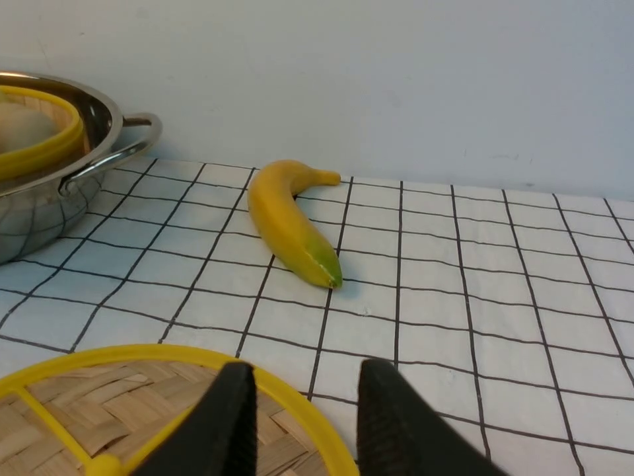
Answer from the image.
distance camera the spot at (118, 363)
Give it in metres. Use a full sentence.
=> The depth of the spot at (118, 363) is 0.338 metres.
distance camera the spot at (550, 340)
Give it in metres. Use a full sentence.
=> The depth of the spot at (550, 340) is 0.408 metres.
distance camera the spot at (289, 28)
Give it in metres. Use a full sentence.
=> The depth of the spot at (289, 28) is 0.528 metres.
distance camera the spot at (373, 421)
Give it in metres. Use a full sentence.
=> The depth of the spot at (373, 421) is 0.103 metres.
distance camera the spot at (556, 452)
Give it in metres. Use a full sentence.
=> The depth of the spot at (556, 452) is 0.328 metres.
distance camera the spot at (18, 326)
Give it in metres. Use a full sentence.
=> The depth of the spot at (18, 326) is 0.382 metres.
